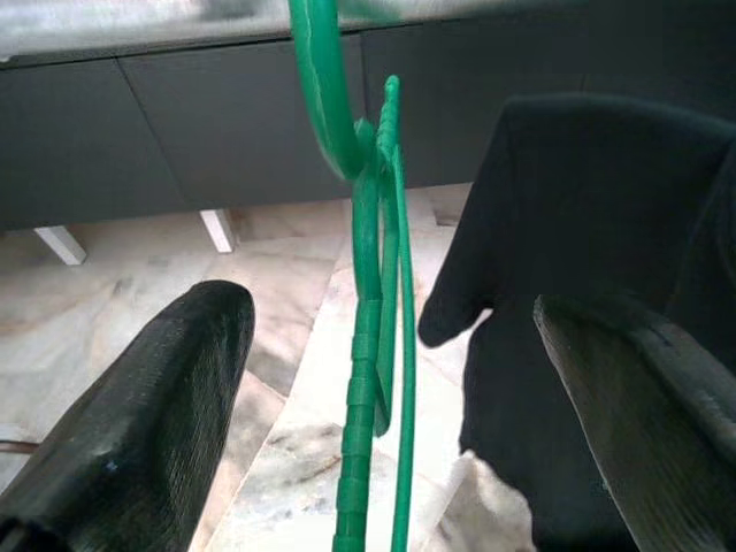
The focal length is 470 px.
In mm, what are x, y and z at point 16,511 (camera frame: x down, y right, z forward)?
(27, -42, 54)

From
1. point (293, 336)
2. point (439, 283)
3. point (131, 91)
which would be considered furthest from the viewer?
point (293, 336)

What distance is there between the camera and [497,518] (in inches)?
30.59

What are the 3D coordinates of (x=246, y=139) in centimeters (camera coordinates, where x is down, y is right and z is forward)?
(-25.2, -23.3, 85.4)

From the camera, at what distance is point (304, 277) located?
1.133 meters

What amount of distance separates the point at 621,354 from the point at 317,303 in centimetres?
102.4

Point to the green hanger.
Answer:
[368, 346]

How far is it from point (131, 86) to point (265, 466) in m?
0.699

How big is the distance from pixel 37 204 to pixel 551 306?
3.644 ft

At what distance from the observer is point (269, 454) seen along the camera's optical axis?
34.14 inches

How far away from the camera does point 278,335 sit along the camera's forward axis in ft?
3.397

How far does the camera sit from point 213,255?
3.954ft

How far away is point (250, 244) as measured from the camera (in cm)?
122.0

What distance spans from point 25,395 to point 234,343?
1.160 m

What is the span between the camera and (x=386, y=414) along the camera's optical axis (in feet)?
0.326

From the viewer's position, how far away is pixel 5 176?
0.879 m

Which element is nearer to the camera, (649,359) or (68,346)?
(649,359)

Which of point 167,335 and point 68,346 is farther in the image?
point 68,346
